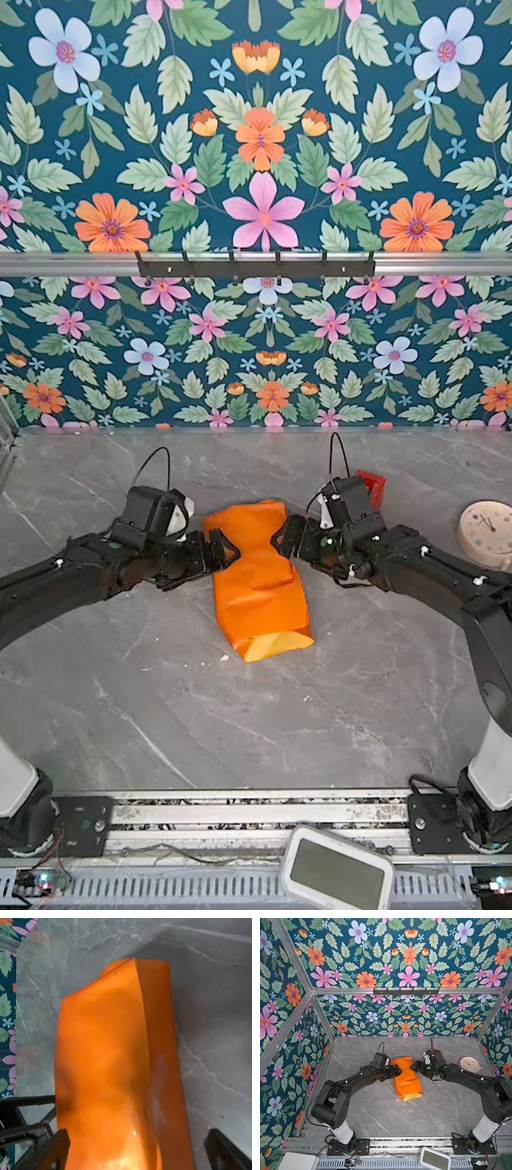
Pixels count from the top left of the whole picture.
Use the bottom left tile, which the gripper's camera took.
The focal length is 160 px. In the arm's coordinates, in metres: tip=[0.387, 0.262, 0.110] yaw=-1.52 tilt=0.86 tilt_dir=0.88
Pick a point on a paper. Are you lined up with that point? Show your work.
Paper: at (115, 1055)
Where the gripper would land if lowered vertically: (193, 1103)
Offset right in the image ≈ -0.033 m
Offset up in the image ≈ 0.046 m
Image right, in the arm's axes = (cos(yaw), sin(yaw)) = (cos(-1.52), sin(-1.52)) = (0.051, -0.999)
Image up, in the arm's axes = (-sin(yaw), cos(yaw)) = (0.999, 0.051)
Move = offset right · image right + offset up · image up = -0.033 · (0.051, -0.999) + 0.046 · (0.999, 0.051) = (0.044, 0.035) m
New position = tip + move = (0.387, 0.262) + (0.044, 0.035) = (0.431, 0.297) m
Length of the move = √(0.044² + 0.035²) = 0.056 m
Lined up (within 0.02 m)? 0.056 ≥ 0.02, so no
